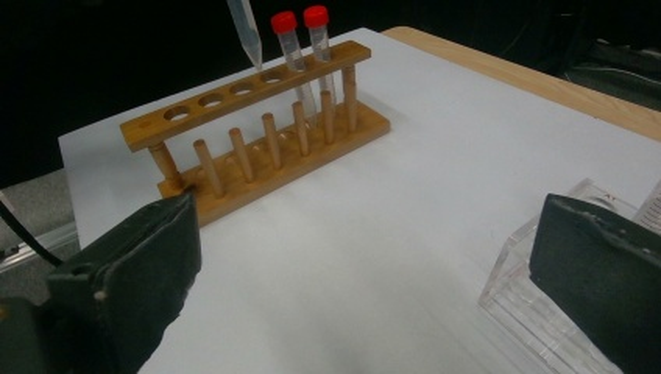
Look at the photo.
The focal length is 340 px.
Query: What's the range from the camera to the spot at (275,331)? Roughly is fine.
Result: Approx. 23 centimeters.
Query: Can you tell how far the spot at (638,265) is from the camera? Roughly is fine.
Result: Approx. 6 centimeters.
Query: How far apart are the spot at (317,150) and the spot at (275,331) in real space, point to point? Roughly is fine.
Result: Approx. 18 centimeters.
